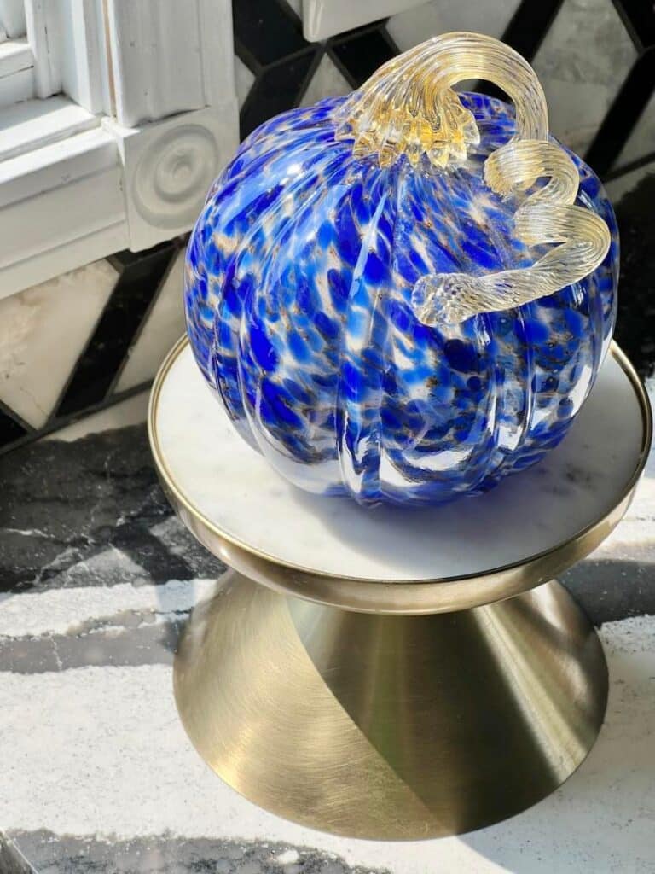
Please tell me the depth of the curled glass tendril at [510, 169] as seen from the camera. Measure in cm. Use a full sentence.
The curled glass tendril at [510, 169] sits 75.7 cm from the camera.
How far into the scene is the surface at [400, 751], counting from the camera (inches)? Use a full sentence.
The distance between the lens and the surface at [400, 751] is 35.9 in.
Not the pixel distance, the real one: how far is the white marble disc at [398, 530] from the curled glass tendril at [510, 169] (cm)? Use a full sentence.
The direct distance between the white marble disc at [398, 530] and the curled glass tendril at [510, 169] works out to 16.1 cm.
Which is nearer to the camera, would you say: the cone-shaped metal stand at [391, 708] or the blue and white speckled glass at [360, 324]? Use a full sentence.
Of the cone-shaped metal stand at [391, 708] and the blue and white speckled glass at [360, 324], the lower depth value goes to the blue and white speckled glass.
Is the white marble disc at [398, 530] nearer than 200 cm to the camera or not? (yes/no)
Yes.
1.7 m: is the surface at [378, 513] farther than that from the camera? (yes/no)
No.
